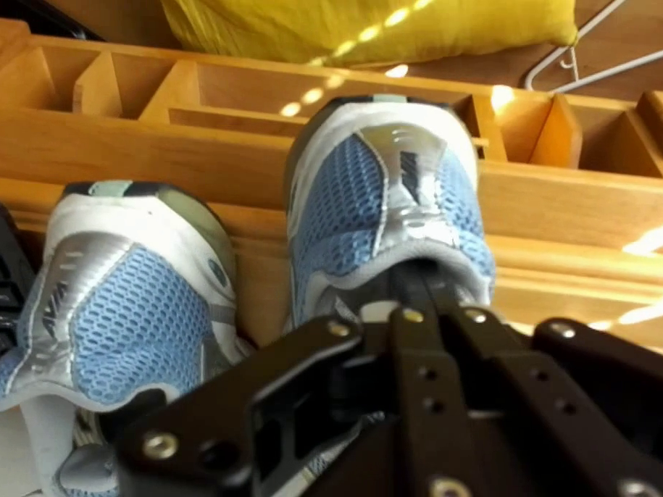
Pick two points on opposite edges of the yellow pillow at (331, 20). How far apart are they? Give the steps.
Physical size ≈ 40.2 cm
Endpoints: (169, 20), (573, 20)
Size in pixels = 573 − 169 = 404 px
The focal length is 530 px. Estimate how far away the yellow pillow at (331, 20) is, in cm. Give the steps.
Depth = focal length × physical size ÷ size in pixels = 530 × 40.2 ÷ 404 = 52.7 cm
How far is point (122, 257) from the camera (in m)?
0.213
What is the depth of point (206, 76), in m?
0.497
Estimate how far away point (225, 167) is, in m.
0.304
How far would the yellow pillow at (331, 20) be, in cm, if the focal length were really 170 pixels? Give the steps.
Depth = focal length × physical size ÷ size in pixels = 170 × 40.2 ÷ 404 = 16.9 cm
